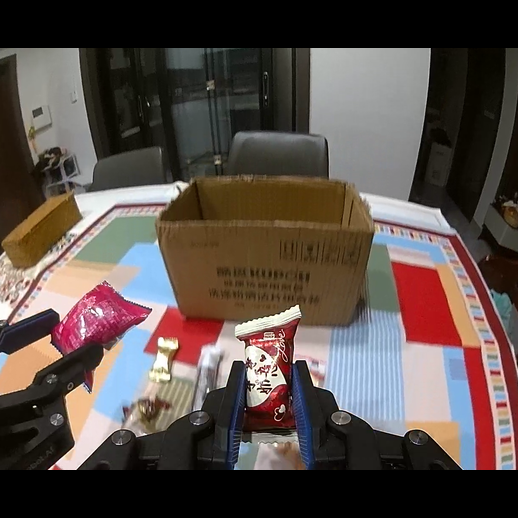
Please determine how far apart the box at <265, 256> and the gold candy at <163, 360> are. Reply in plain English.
approx 18.1 cm
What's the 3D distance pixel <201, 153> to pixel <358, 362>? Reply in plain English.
165.9 cm
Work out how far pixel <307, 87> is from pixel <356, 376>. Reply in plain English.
Around 132.3 cm.
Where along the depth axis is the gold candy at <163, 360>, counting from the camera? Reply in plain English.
It's roughly 29.5 cm from the lens.
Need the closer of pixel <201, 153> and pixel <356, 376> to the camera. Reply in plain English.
Pixel <356, 376>, it seems.
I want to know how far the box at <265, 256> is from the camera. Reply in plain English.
27.0 cm from the camera.
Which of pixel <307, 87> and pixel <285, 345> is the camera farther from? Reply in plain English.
Pixel <307, 87>, I'd say.
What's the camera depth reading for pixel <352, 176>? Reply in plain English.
The camera is 133.5 cm from pixel <352, 176>.
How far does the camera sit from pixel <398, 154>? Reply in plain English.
The camera is 117.2 cm from pixel <398, 154>.
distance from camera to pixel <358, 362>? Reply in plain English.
It's roughly 28.7 cm from the lens.
